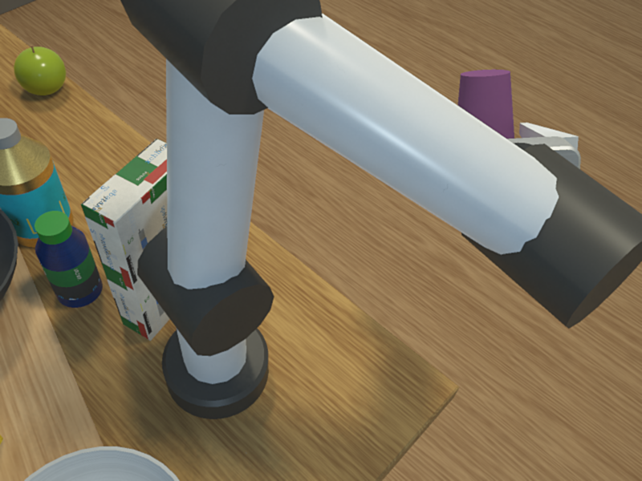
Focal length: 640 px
From the viewpoint of this photo, the spot at (x=602, y=58) is 237.9cm away.
The 3D distance between the spot at (x=450, y=104) and the bottle at (x=67, y=260) comes to 41.0cm.
Weighing the spot at (x=244, y=321) against the bottle at (x=67, y=260) for camera distance, the nearer is the spot at (x=244, y=321).
Between the spot at (x=13, y=370) and the spot at (x=450, y=104), the one that comes first in depth is the spot at (x=450, y=104).
In this photo, of the spot at (x=204, y=360) and the spot at (x=403, y=217), the one closer to the camera is the spot at (x=204, y=360).
The spot at (x=51, y=73) sits 82.4cm from the camera.
